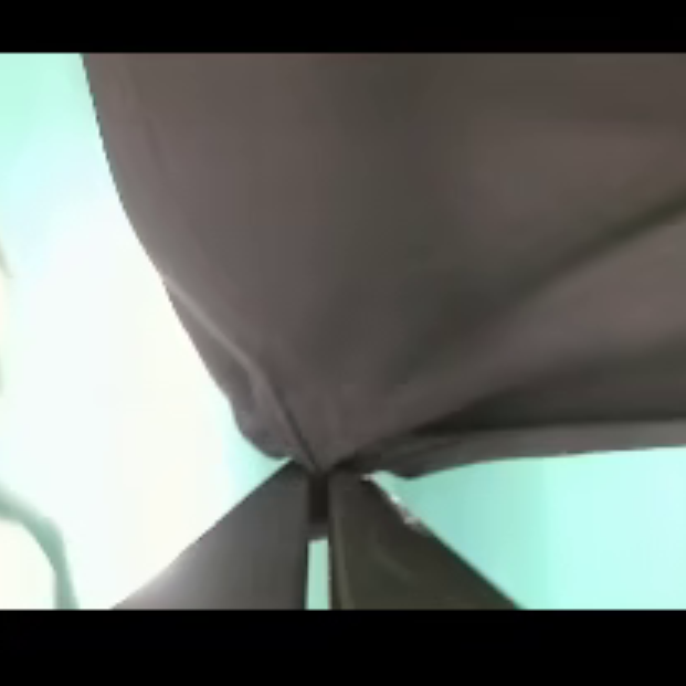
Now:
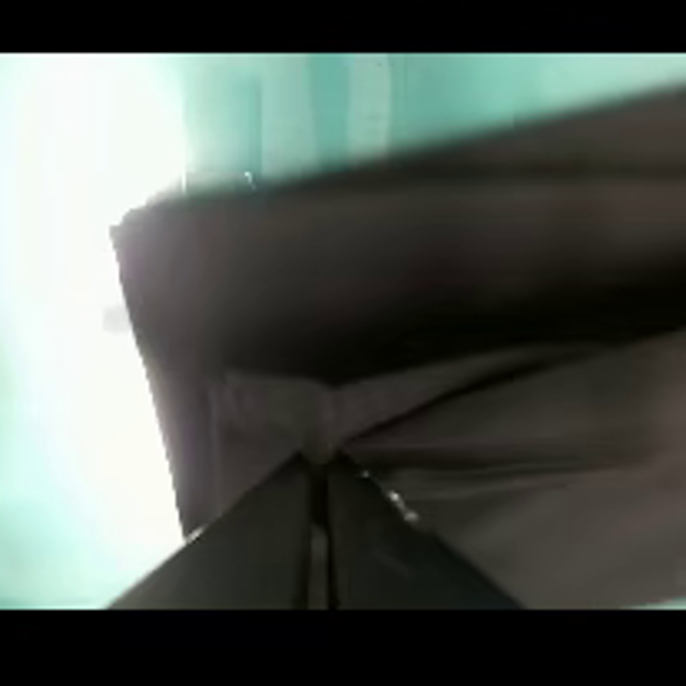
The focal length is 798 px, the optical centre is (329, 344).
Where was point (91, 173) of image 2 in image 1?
[125, 247]
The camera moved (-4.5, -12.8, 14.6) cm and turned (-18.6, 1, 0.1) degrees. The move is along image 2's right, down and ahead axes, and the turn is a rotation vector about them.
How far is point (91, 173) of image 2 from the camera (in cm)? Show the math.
Match in image 1: (125, 247)
Lens distortion: small
Without the rotation = (125, 247) rotated by (18.6, -1, -0.1) degrees = (88, -38)
Disparity in y = -38 − 173 = -211 px
Pixels from centre = -38 − 344 = -382 px
Depth = (focal length × move down − pixels from centre × move ahead) ÷ disparity = (798 × (-12.8) − (-382) × 14.6) ÷ (-211) = (-10214.4 − (-5577.2)) ÷ (-211) = -4637.2 ÷ (-211) = 22.0 cm
